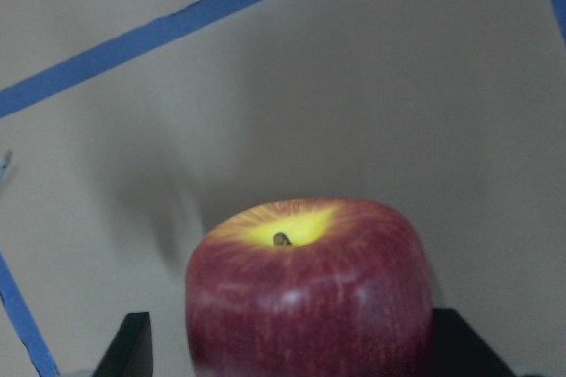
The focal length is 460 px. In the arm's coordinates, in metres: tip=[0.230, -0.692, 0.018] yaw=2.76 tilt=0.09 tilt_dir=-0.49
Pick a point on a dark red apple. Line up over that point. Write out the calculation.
Dark red apple: pixel (307, 290)
Spot straight below the gripper: (288, 300)
Offset right in the picture ~ 0.006 m
Offset up in the picture ~ 0.028 m
Picture right, in the arm's axes = (cos(yaw), sin(yaw)) = (cos(2.76), sin(2.76)) = (-0.928, 0.372)
Picture up, in the arm's axes = (-sin(yaw), cos(yaw)) = (-0.372, -0.928)
Move = offset right * picture right + offset up * picture up = 0.006 * (-0.928, 0.372) + 0.028 * (-0.372, -0.928) = (-0.016, -0.024) m
Target = tip + move = (0.230, -0.692) + (-0.016, -0.024) = (0.214, -0.716) m
Length of the move = sqrt((-0.016)**2 + (-0.024)**2) = 0.029 m
Lined up to begin with (within 0.02 m)? 0.029 >= 0.02, so no
